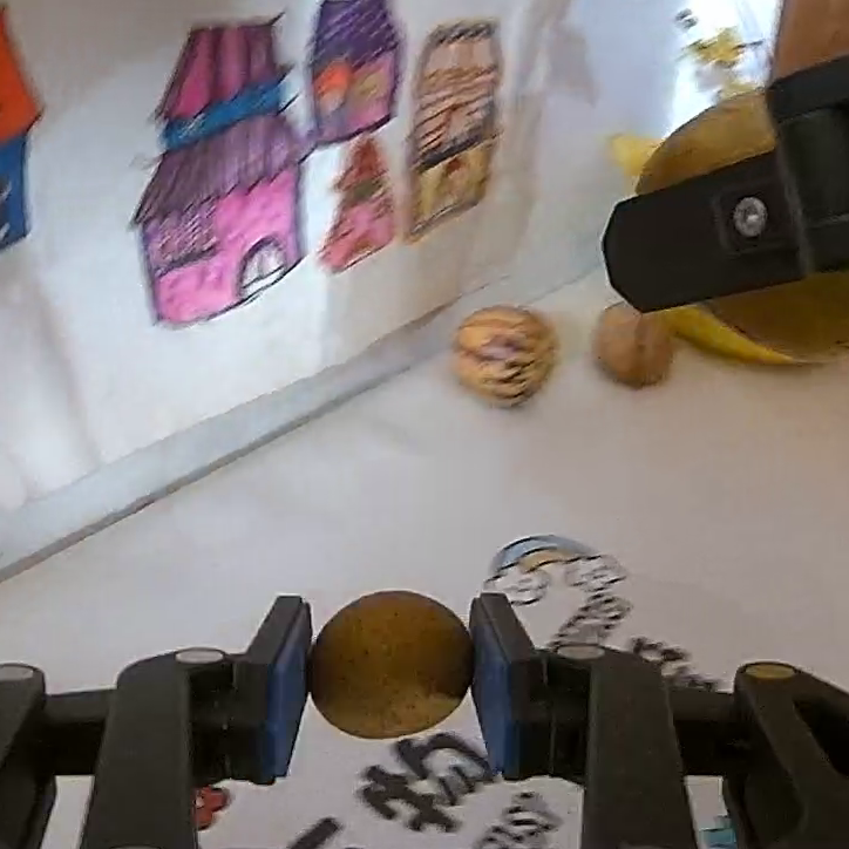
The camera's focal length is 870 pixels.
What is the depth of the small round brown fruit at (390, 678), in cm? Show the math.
Actual size ≈ 2.4 cm
Edges: (390, 591), (390, 738)
Size in pixels = 738 - 591 = 147 px
Distance = focal length × actual size / size in pixels = 870 × 2.4 / 147 = 14.2 cm
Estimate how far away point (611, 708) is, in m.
0.087
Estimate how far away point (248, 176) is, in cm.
31.4
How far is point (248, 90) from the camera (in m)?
0.296
